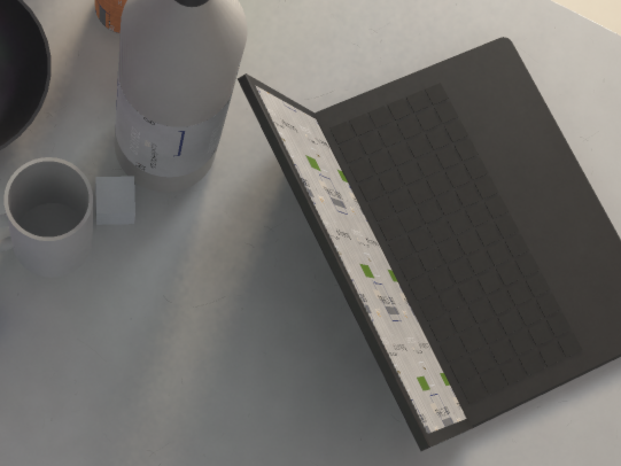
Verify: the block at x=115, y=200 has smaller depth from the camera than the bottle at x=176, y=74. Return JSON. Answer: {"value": false}
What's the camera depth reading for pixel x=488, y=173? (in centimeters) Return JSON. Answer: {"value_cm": 115.5}
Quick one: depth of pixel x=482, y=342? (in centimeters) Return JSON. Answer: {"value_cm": 110.9}
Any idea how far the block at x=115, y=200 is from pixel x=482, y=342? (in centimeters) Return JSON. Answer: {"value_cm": 32.8}
